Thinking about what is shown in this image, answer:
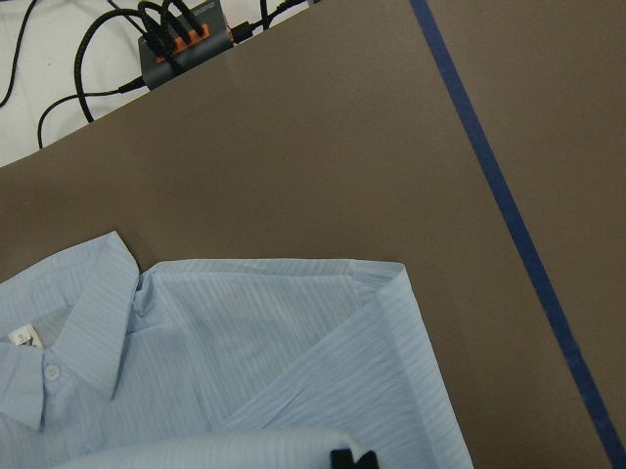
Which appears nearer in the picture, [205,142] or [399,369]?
[399,369]

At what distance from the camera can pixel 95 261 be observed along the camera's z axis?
1.129 ft

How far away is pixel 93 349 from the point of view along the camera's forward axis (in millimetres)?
340

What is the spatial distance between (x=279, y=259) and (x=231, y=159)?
0.269ft

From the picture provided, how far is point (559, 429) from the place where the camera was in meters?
0.270

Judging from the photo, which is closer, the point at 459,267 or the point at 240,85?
the point at 459,267

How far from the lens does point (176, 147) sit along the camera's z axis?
341 millimetres

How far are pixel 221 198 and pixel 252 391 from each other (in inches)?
5.44

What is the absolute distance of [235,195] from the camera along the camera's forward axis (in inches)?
12.91

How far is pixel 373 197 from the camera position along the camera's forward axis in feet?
1.002

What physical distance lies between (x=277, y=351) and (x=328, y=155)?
0.458 ft

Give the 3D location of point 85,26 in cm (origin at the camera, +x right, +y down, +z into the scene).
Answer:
(-24.9, -22.5, 49.1)

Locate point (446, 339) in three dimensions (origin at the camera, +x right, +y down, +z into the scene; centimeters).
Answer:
(8.4, 6.8, 28.8)

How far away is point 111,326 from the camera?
0.334m

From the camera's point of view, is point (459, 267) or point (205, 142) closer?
point (459, 267)

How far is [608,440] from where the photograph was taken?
0.264 metres

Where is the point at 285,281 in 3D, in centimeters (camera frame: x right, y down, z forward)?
(-2.0, 3.4, 31.3)

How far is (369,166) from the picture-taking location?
1.009 feet

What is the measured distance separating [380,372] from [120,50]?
0.420m

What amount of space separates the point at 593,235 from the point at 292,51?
23.3 centimetres

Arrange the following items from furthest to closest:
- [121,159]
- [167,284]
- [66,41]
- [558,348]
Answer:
[66,41]
[121,159]
[167,284]
[558,348]

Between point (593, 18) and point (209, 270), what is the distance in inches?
11.87

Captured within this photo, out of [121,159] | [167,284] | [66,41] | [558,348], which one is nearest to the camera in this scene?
[558,348]
